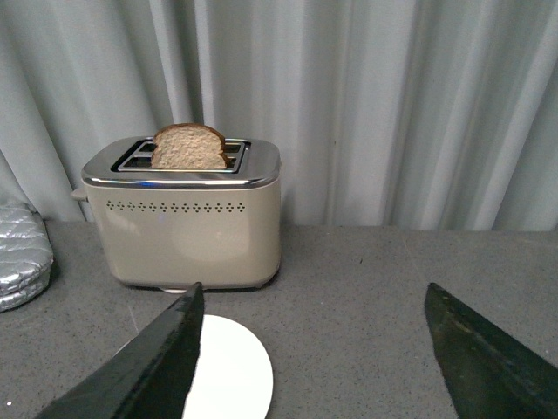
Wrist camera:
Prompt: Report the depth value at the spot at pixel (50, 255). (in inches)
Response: Roughly 20.2 inches.

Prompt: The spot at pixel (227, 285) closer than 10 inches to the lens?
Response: No

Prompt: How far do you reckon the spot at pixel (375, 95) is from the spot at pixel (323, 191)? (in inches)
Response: Approximately 8.1 inches.

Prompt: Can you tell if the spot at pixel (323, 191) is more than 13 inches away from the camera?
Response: Yes

